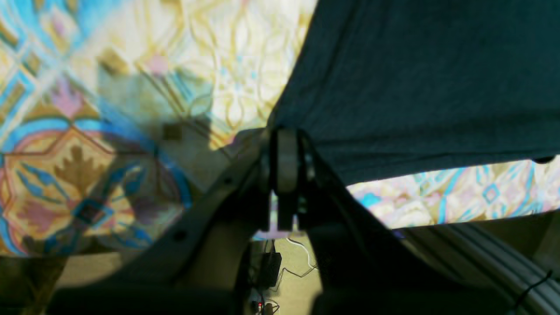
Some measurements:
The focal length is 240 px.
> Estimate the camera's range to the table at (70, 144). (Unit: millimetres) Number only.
97
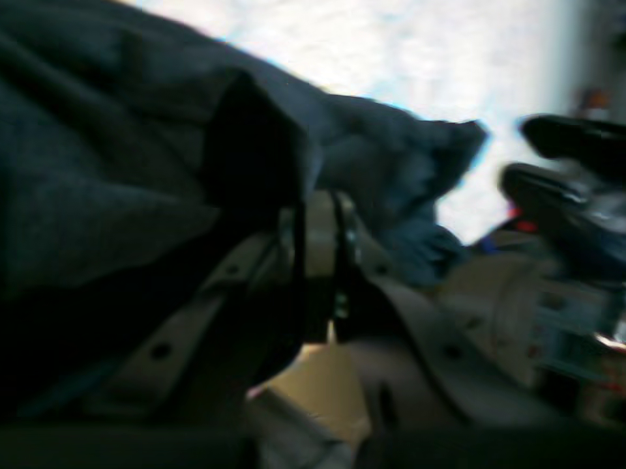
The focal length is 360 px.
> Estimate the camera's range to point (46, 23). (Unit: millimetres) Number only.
118
